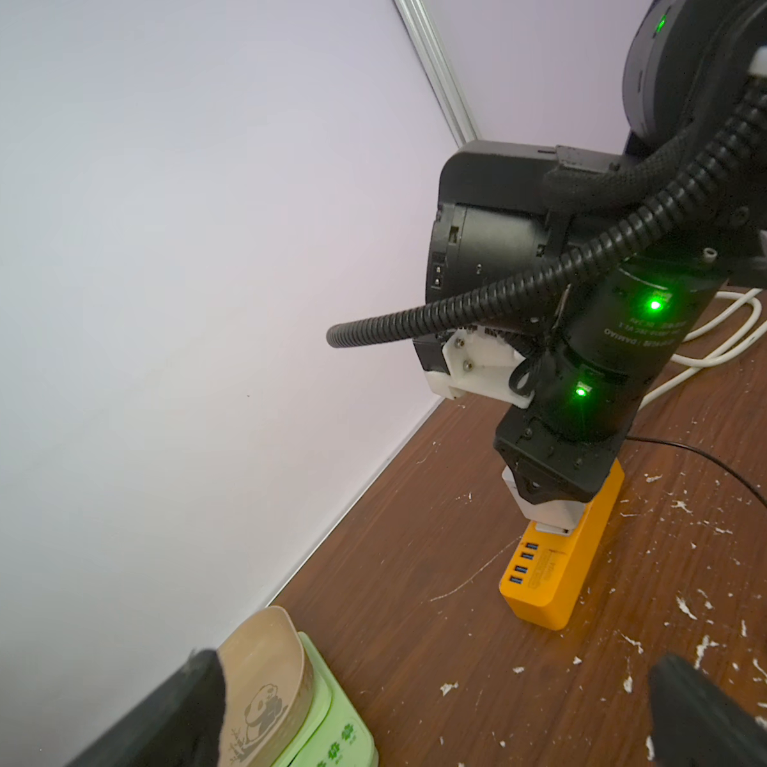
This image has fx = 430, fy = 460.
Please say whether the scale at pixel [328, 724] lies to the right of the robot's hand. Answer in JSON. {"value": false}
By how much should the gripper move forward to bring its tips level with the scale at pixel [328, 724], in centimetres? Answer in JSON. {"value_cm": 14.3}
